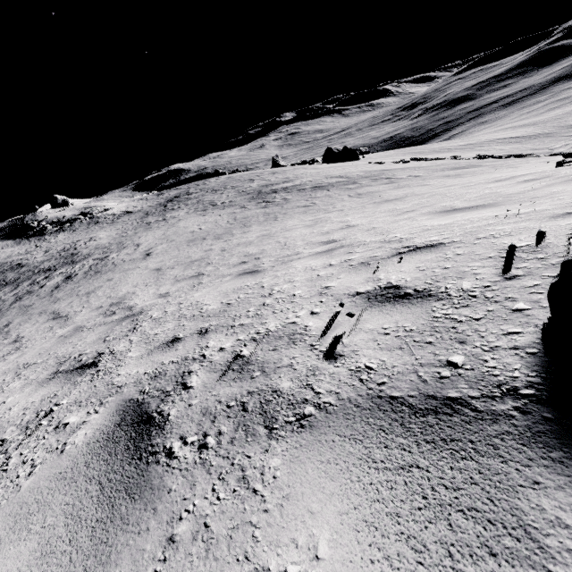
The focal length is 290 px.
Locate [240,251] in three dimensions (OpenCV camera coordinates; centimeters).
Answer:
(-134, -102, 849)

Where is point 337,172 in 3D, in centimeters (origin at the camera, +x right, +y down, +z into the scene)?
(449, -996, 2500)

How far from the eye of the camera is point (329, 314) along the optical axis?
2.25 meters

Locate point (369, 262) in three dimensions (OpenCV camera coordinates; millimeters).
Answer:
(901, -255, 3084)

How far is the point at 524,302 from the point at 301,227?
26.2 ft

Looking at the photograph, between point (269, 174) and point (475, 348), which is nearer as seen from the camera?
point (475, 348)

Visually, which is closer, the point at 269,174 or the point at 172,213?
the point at 172,213

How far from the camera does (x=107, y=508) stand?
129 centimetres

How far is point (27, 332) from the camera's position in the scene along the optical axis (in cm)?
764

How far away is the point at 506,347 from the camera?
49.6 inches

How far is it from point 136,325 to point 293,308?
3223mm

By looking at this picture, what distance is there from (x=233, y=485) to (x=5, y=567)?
1044 mm

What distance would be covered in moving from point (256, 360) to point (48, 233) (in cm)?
5845

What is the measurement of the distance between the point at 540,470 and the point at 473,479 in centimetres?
17

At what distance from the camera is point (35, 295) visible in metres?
13.8

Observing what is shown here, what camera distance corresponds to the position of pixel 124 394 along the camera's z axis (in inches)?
92.0

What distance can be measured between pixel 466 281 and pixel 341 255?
232 centimetres

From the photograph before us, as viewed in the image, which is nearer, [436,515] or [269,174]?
[436,515]

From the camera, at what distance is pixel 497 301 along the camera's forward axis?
62.2 inches

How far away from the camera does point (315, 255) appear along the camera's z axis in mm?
5137

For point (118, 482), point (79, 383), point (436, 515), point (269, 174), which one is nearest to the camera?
point (436, 515)

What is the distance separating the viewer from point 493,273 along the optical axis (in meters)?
1.87

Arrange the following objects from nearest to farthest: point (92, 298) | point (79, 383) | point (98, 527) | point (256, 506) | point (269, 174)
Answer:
point (256, 506)
point (98, 527)
point (79, 383)
point (92, 298)
point (269, 174)
